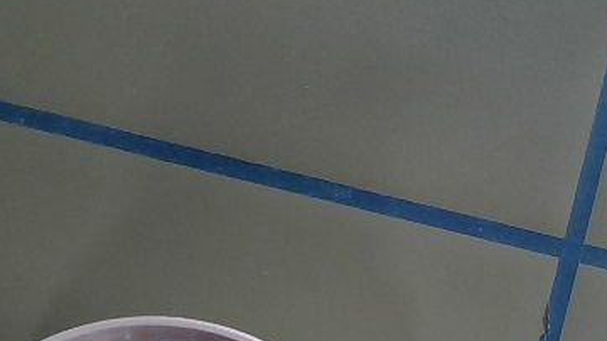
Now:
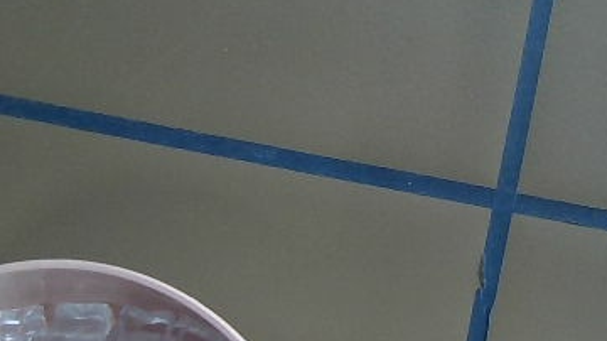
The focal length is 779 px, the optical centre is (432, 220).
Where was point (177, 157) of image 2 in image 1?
[255, 192]
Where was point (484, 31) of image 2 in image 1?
[560, 82]
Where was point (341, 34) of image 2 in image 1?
[420, 78]
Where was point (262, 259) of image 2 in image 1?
[335, 296]
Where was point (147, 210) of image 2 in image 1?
[224, 242]
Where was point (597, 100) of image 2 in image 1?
out of view
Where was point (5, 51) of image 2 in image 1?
[85, 77]
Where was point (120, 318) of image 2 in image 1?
out of view
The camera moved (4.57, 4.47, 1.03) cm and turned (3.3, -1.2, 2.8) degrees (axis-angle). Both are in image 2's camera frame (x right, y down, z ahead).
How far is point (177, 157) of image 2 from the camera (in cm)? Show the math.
In image 1: (255, 192)
Lens distortion: small
Corrected for the turn = (255, 192) rotated by (-3.3, 1.2, -2.8) degrees = (272, 245)
Disparity in x = 272 - 177 = 95 px
Pixels from centre = 272 - 432 = -160 px
Depth = (focal length × move right - pixels from centre × move ahead) / disparity = (779 × 4.57 - (-160) × 1.03) / 95 = (3560.03 - (-164.8)) / 95 = 3724.83 / 95 = 39.2 cm
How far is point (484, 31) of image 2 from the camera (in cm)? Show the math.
In image 1: (560, 82)
Lens distortion: small
Corrected for the turn = (560, 82) rotated by (-3.3, 1.2, -2.8) degrees = (570, 121)
Disparity in y = 121 - 31 = 90 px
Pixels from centre = 121 - 220 = -99 px
Depth = (focal length × move down - pixels from centre × move ahead) / disparity = (779 × 4.47 - (-99) × 1.03) / 90 = (3482.13 - (-101.97)) / 90 = 3584.1 / 90 = 39.8 cm
